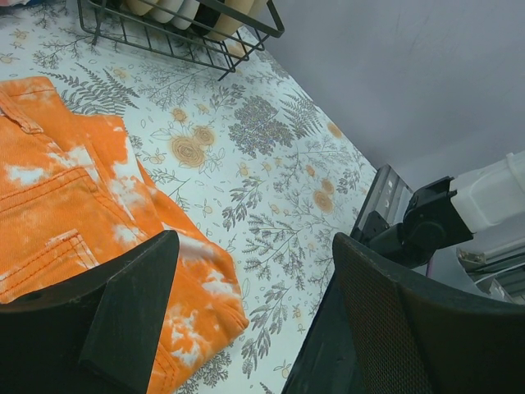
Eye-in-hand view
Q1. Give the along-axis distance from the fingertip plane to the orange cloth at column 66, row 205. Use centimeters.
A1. 5.9 centimetres

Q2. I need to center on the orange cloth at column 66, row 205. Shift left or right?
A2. Left

